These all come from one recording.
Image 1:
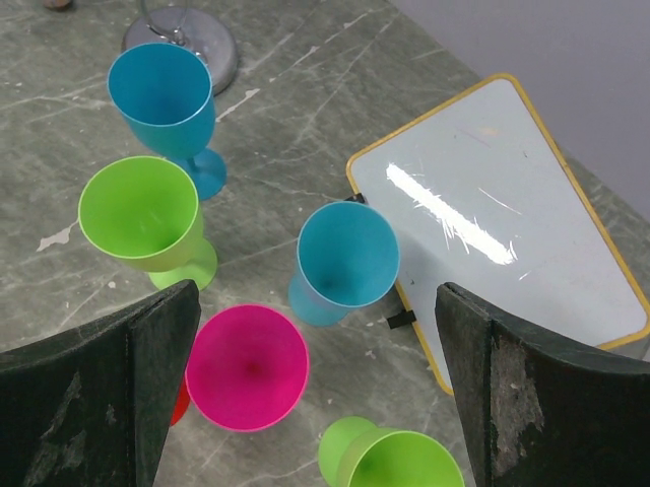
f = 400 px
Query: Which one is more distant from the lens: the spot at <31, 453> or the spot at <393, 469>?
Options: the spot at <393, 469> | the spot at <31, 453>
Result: the spot at <393, 469>
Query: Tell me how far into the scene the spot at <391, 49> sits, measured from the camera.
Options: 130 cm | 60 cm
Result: 60 cm
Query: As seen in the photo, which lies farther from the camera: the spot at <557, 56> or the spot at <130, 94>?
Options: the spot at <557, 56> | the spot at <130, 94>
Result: the spot at <557, 56>
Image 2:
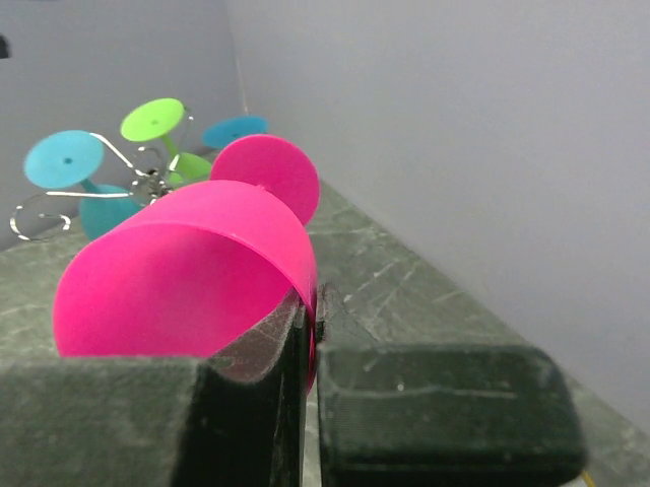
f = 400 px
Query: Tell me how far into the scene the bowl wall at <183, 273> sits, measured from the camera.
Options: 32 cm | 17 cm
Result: 17 cm
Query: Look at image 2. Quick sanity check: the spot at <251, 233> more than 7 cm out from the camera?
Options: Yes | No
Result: Yes
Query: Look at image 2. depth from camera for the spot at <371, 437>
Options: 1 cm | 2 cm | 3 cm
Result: 3 cm
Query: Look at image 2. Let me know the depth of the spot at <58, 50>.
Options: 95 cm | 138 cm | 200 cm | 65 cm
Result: 65 cm
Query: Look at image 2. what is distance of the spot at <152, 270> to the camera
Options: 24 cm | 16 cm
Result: 16 cm
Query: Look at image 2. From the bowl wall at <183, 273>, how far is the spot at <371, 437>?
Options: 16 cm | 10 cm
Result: 16 cm
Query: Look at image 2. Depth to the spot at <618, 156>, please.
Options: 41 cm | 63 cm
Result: 41 cm
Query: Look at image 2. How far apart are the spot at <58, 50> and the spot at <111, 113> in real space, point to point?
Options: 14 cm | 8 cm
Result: 14 cm
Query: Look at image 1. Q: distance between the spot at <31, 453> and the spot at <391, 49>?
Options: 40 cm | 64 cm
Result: 64 cm
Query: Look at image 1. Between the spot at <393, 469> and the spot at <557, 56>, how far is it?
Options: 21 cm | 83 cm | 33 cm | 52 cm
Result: 52 cm
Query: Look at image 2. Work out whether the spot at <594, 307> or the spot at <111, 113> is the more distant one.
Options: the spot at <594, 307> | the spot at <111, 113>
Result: the spot at <111, 113>
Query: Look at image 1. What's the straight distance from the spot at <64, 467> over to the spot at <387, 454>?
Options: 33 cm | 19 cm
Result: 33 cm
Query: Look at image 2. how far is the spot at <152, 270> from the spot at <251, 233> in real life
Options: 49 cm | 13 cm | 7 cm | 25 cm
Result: 7 cm
